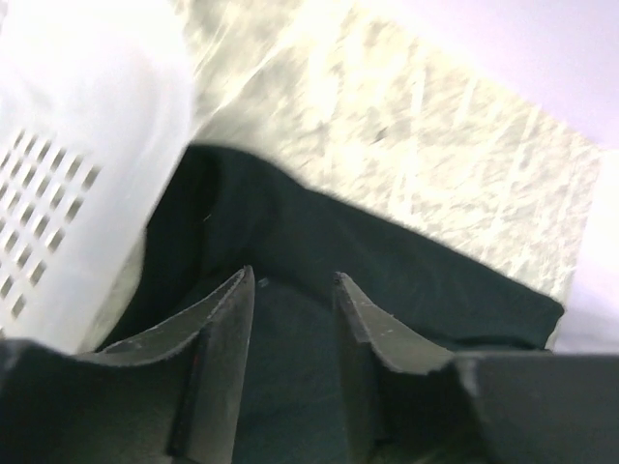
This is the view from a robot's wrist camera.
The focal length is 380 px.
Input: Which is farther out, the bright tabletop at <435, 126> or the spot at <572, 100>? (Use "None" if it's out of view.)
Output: spot at <572, 100>
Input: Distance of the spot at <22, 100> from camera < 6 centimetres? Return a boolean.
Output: False
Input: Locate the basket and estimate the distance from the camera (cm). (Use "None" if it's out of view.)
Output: <77, 145>, 12.1 centimetres
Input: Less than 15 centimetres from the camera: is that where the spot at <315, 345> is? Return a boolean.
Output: False
